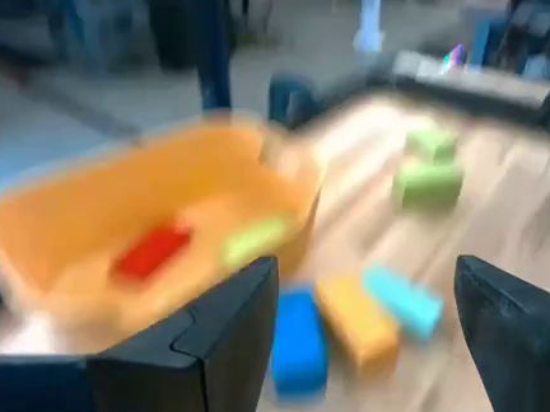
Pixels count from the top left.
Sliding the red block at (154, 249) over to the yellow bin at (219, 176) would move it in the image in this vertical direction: up.
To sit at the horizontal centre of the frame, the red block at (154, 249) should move right.
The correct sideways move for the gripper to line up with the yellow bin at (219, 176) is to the left.
